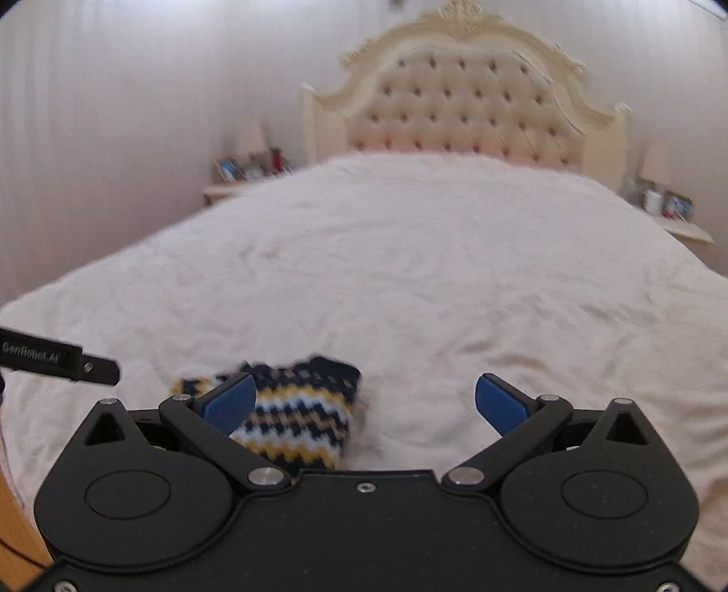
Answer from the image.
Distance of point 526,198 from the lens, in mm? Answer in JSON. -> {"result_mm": 892}
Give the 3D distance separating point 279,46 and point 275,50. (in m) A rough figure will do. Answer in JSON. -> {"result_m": 0.04}
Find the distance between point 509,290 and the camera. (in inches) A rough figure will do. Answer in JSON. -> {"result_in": 22}
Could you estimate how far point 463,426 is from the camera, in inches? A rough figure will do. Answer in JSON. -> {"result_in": 13}
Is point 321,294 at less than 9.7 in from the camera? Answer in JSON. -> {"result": false}
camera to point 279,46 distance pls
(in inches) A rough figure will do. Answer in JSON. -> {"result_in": 56}
